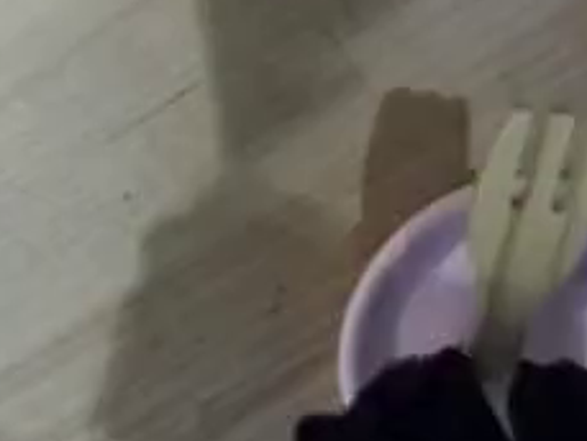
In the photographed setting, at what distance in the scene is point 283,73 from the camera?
199 millimetres

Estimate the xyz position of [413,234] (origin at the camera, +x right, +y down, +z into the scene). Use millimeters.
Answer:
(26, 3, 205)

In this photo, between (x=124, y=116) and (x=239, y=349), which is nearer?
(x=124, y=116)

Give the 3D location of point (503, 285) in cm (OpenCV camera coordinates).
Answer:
(4.3, 1.4, 19.2)

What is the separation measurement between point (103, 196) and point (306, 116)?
46mm

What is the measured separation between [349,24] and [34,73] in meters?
0.07

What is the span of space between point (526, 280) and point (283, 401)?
0.07m

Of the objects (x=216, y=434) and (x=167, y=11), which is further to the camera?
(x=216, y=434)

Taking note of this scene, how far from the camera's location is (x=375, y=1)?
200mm

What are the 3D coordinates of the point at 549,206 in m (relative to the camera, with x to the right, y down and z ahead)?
(0.051, -0.003, 0.189)

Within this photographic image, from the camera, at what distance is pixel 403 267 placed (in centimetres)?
20.9

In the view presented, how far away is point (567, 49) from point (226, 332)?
10.0 cm

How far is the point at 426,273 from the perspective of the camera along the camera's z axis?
21.4cm

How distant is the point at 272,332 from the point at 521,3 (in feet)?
0.30

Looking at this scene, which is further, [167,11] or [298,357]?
[298,357]

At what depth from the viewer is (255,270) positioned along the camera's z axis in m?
0.21

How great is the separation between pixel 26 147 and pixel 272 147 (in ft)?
0.17

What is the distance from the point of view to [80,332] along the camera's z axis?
0.669ft

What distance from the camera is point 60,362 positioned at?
0.20 m

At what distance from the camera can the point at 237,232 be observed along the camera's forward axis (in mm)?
207

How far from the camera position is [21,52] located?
0.18m
